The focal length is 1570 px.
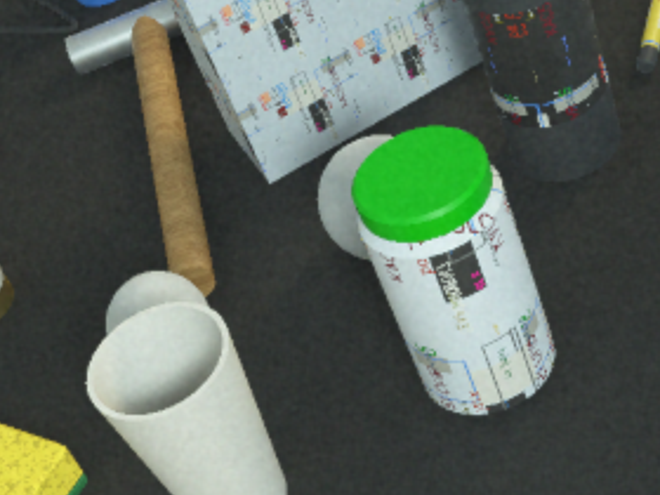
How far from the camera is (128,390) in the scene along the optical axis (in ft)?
2.405

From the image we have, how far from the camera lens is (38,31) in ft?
3.724

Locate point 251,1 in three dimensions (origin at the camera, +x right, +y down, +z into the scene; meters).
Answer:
(-0.043, -0.133, 0.864)

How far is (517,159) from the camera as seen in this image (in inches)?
34.25

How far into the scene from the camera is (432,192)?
681 mm

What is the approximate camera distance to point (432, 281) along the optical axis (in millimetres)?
695

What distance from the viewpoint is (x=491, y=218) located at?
27.08 inches

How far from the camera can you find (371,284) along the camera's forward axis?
33.56 inches

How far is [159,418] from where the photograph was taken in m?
0.677

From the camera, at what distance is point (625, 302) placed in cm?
78.8
